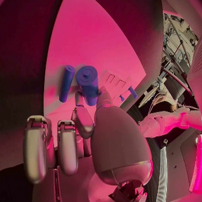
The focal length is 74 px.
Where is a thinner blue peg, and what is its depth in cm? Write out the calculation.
Position in the image: (65, 83)
Edge pixels: (62, 102), (70, 65)
Span in pixels = sqrt((70 - 62)**2 + (102 - 65)**2) = 38 px
True span ~ 4.9 cm
Distance = focal length * true span / span in pixels = 74 * 4.9 / 38 = 9.5 cm
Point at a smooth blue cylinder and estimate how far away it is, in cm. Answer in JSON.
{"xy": [88, 82], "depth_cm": 10.3}
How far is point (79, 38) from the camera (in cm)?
7.4
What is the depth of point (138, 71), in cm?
23.0
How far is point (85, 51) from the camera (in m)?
0.092
